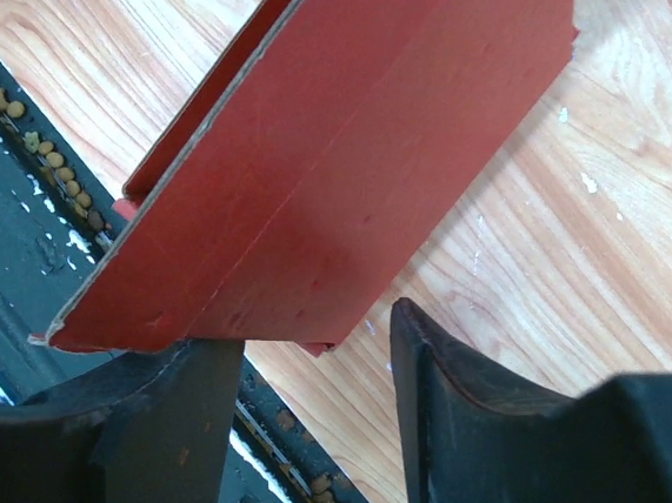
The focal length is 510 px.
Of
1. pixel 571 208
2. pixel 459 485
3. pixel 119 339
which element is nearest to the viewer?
pixel 459 485

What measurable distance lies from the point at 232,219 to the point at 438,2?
5.9cm

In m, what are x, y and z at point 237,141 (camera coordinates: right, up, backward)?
(-0.017, 0.019, -0.085)

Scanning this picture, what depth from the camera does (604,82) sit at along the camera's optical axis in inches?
6.95

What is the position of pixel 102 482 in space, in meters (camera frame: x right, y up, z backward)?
(-0.028, -0.028, -0.062)

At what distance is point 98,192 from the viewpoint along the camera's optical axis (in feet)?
0.65

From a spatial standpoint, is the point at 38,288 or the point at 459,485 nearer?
the point at 459,485

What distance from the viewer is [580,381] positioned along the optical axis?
183 millimetres

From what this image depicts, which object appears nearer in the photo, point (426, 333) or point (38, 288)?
point (426, 333)

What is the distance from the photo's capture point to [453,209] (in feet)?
0.60

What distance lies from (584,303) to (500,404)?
0.13 meters

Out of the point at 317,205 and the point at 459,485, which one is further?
the point at 317,205

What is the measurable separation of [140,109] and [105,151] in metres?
0.02

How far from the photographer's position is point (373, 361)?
188 mm

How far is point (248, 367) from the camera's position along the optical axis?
197 mm

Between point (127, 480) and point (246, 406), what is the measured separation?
5.20 inches

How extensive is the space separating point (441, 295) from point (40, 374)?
6.29 inches

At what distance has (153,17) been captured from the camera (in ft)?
0.62

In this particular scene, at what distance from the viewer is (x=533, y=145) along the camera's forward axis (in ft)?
0.59

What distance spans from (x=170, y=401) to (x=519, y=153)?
14.6cm

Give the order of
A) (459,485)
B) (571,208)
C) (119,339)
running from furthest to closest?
(571,208) → (119,339) → (459,485)

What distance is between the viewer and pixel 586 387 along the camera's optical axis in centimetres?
18.3

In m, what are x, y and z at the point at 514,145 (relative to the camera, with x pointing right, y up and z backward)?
(0.064, 0.038, -0.180)
